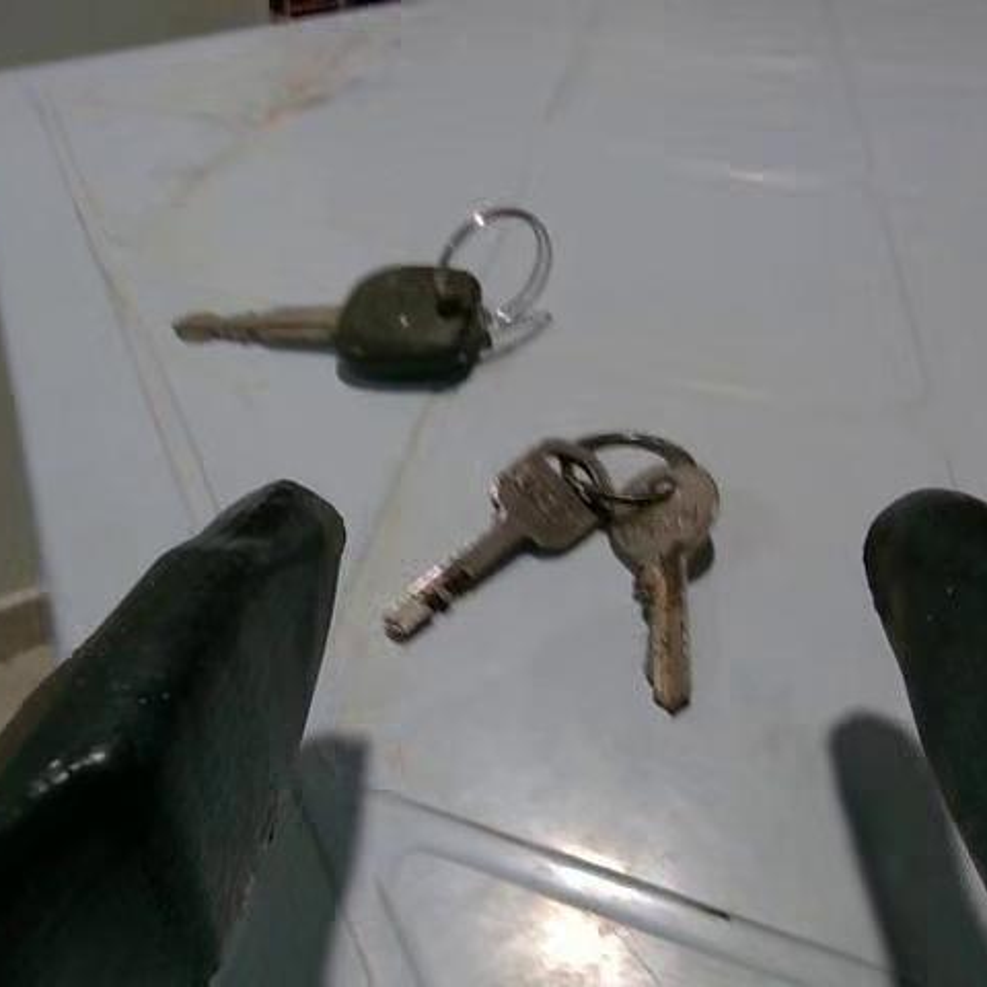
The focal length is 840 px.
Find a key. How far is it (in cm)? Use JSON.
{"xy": [543, 519], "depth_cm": 15.9}
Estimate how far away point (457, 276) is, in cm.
20.3
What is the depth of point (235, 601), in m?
0.072
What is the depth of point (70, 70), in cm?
36.3
